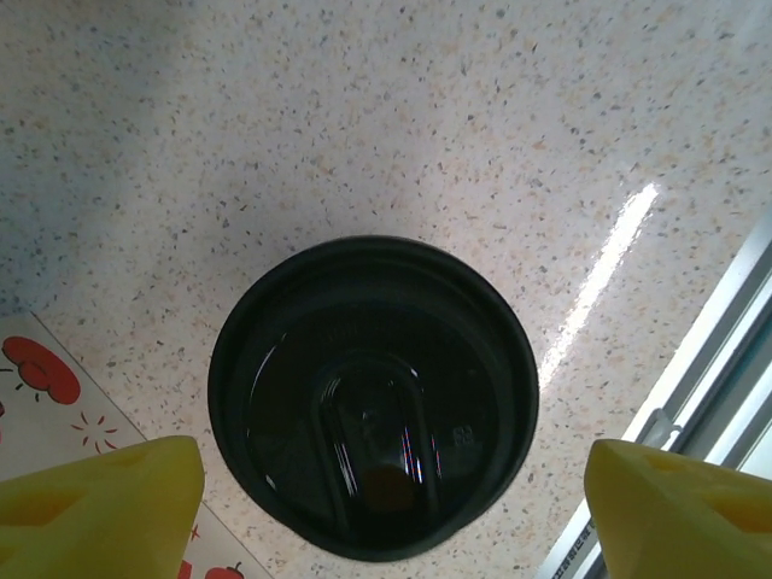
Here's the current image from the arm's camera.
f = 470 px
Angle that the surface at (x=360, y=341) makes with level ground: 1°
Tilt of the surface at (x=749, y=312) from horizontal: 5°
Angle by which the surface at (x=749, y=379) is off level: 37°
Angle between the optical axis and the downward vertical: 10°
